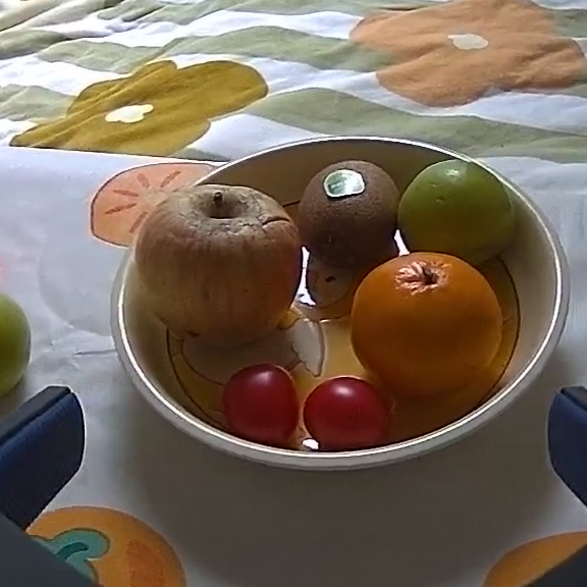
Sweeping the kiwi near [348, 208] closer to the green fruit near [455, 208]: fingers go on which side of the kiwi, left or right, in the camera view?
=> left
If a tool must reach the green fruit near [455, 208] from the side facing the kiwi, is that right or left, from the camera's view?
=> left
